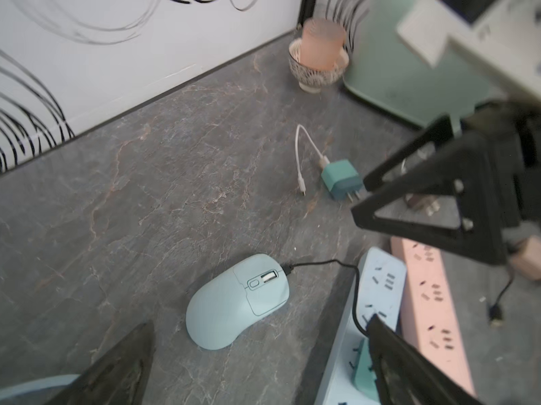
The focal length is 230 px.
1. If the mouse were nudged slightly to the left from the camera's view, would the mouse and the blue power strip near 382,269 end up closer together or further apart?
further apart
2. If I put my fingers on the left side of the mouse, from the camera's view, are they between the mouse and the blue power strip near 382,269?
no
